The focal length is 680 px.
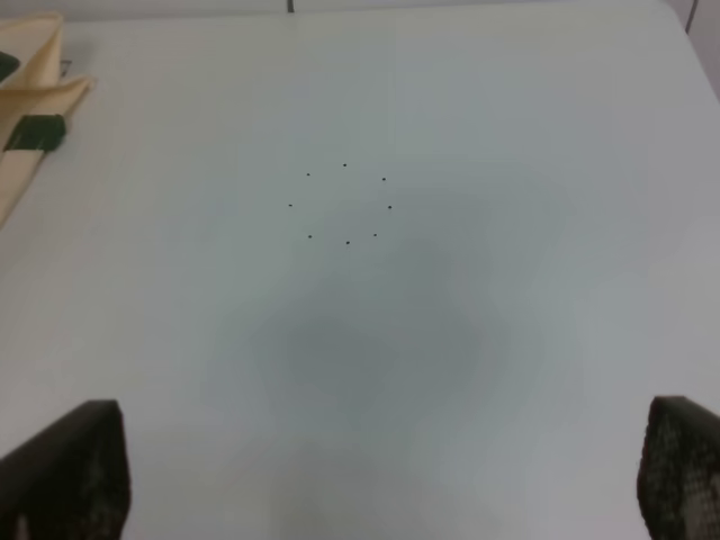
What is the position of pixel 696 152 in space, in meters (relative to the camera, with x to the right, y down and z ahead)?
(0.220, -0.078, 0.456)

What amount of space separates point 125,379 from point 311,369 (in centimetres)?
9.6

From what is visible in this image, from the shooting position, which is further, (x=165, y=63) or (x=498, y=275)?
(x=165, y=63)

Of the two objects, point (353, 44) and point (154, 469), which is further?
point (353, 44)

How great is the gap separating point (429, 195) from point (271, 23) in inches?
11.15

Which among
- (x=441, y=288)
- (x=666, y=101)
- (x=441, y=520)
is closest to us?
(x=441, y=520)

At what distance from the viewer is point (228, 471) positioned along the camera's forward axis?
1.044 feet

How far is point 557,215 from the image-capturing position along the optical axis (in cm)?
42.2

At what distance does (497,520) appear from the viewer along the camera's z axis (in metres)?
0.29

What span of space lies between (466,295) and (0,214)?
30.3 cm

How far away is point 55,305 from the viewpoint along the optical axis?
0.40m

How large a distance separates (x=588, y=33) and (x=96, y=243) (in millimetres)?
421

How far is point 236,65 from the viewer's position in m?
0.57

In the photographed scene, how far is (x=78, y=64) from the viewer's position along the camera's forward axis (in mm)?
593

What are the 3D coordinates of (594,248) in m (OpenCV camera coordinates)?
(0.135, -0.013, 0.401)

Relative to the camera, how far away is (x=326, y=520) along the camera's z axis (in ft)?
0.98

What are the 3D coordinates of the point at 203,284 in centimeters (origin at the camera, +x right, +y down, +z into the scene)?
(-9.3, 0.8, 40.1)

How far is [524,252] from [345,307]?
0.11m

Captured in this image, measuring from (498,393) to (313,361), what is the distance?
96 millimetres

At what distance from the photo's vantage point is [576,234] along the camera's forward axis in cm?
41.0

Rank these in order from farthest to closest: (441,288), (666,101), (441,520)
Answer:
(666,101), (441,288), (441,520)

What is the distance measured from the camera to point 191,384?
353 millimetres

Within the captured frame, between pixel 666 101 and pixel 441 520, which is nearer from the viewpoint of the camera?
pixel 441 520
